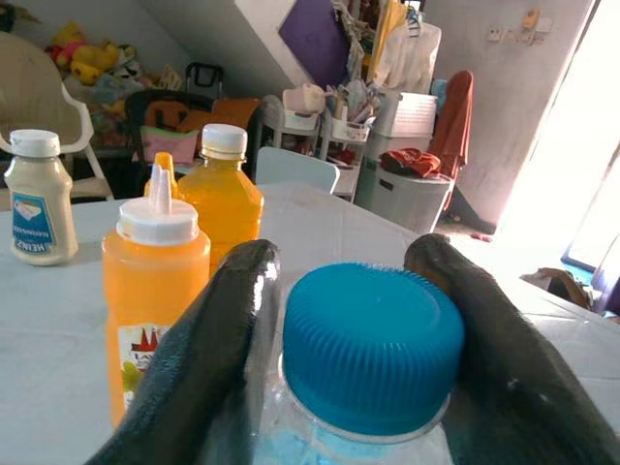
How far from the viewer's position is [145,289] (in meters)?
0.202

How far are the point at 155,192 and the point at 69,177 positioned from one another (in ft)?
0.940

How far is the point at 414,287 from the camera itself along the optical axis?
0.237 feet

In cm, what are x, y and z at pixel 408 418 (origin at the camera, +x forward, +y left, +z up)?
(6.2, -1.6, -3.0)

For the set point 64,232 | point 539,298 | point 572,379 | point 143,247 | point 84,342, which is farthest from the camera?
point 539,298

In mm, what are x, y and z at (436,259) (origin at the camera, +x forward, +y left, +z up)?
(83, -27, -7)

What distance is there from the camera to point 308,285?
74mm

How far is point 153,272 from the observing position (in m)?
0.201

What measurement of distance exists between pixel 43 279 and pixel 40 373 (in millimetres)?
140

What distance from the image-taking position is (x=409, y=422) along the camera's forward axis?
0.062 meters

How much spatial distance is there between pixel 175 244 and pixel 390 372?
0.166 metres

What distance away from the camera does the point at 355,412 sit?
0.061 metres

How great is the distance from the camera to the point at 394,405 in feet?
0.198

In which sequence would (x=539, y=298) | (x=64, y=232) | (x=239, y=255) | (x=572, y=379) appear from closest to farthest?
(x=572, y=379)
(x=239, y=255)
(x=64, y=232)
(x=539, y=298)

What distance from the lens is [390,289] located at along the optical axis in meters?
0.072

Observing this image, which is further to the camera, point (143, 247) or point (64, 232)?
point (64, 232)

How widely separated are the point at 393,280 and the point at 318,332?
0.019m

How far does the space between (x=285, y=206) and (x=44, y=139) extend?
42.9cm

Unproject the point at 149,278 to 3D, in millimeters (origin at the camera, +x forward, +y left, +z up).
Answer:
(201, 82, -26)

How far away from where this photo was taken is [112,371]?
0.231 metres

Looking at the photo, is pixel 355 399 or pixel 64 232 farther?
pixel 64 232

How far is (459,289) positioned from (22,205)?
1.543ft
